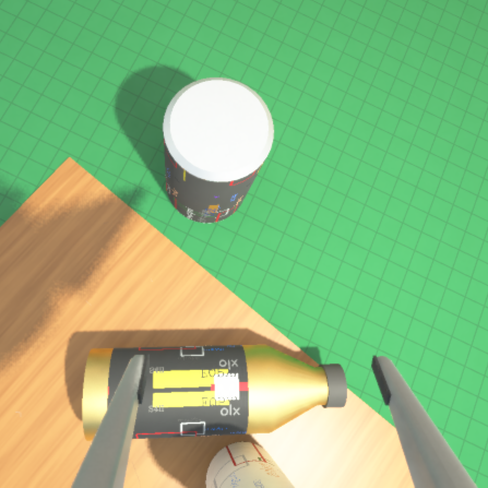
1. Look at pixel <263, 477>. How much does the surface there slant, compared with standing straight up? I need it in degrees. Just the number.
0
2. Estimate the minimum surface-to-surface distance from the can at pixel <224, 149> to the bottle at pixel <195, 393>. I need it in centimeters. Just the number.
10
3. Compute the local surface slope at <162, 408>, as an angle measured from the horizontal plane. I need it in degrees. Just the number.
15
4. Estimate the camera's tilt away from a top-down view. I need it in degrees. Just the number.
13
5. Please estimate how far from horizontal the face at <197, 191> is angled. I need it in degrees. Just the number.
90
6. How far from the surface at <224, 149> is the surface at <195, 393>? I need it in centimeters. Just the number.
16
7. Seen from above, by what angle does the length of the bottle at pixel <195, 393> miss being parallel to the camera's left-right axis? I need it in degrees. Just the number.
2
